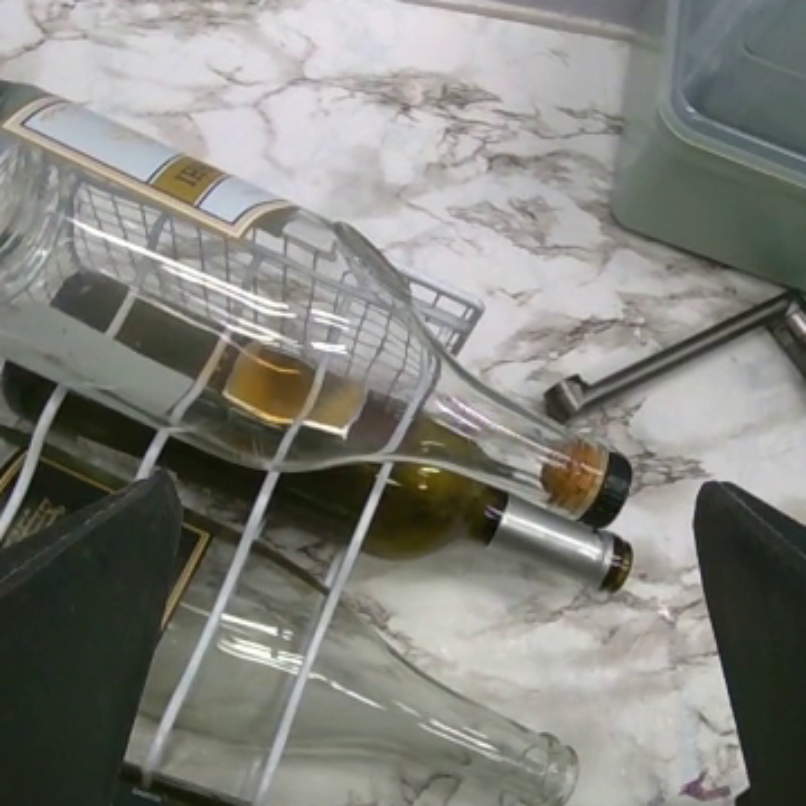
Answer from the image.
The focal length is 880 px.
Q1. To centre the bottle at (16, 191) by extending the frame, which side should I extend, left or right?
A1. Left.

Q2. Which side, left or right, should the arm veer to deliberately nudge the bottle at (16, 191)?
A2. Left.

